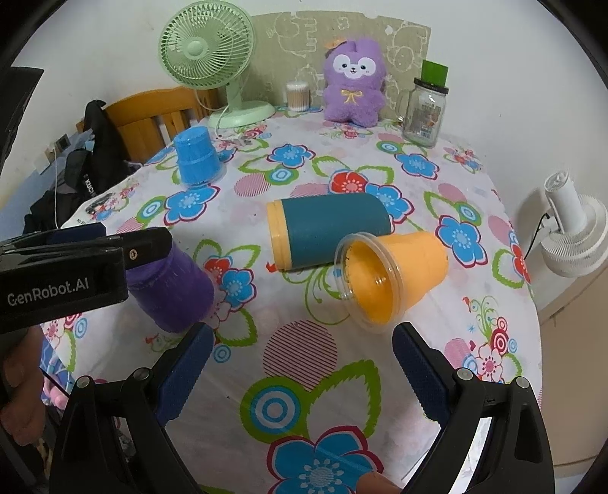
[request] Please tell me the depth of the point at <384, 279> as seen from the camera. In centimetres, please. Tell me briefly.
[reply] Maybe 20.7 cm.
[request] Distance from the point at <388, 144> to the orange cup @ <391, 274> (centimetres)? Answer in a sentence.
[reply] They're about 36.1 cm apart.
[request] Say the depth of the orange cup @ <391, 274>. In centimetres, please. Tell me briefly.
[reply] Looks like 13.7 cm.
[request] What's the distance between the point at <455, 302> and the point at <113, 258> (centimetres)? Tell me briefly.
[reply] Around 26.2 cm, point to point.
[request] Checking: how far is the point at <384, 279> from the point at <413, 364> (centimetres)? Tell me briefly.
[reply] 12.8 cm
